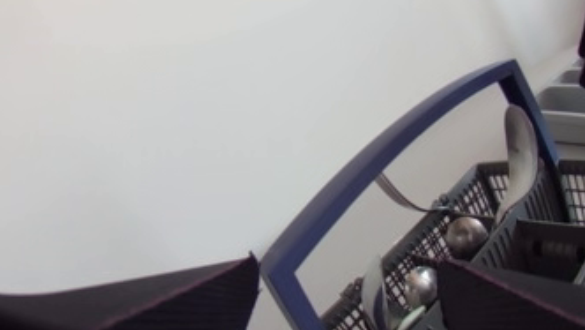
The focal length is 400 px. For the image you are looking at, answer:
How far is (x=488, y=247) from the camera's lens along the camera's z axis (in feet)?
0.734

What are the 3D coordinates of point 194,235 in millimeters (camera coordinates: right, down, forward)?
(-184, 130, 725)

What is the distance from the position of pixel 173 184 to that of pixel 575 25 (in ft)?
3.914

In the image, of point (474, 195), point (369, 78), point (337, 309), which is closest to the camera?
point (337, 309)

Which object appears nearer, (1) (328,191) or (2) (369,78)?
(1) (328,191)

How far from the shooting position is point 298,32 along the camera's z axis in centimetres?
73.9

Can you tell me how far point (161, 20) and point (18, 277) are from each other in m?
0.563

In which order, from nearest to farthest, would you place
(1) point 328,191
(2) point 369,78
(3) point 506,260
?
(1) point 328,191
(3) point 506,260
(2) point 369,78

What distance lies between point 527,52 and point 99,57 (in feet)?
3.318

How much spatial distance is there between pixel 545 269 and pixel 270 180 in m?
0.576

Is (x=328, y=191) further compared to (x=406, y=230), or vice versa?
(x=406, y=230)

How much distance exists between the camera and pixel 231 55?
71.1 centimetres

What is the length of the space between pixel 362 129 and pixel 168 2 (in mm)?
453

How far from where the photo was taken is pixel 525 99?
0.741ft

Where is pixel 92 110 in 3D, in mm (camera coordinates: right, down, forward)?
(-362, -95, 651)

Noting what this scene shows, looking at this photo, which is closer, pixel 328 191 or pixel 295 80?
pixel 328 191

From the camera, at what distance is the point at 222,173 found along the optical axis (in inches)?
28.67

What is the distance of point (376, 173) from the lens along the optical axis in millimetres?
180

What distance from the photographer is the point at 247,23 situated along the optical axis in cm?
71.3

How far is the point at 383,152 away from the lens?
0.183 m

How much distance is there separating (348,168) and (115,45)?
0.620m

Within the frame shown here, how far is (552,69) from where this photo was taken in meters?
0.708

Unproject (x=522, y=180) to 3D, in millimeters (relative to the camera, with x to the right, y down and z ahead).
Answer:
(151, 11, 233)
